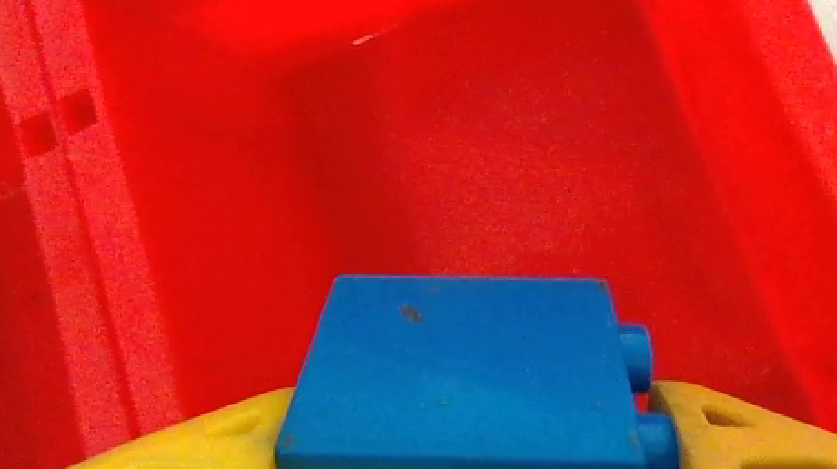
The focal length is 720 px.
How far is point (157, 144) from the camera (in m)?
0.14
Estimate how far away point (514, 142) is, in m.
0.18
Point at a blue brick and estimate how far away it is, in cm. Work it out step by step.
Pixel: (450, 422)
Edges: (281, 435), (674, 435)
Size in the image = 674 - 281 = 393 px
Real size ~ 4.2 cm
Depth = focal length * real size / size in the image = 720 * 4.2 / 393 = 7.7 cm
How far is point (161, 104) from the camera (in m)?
0.14
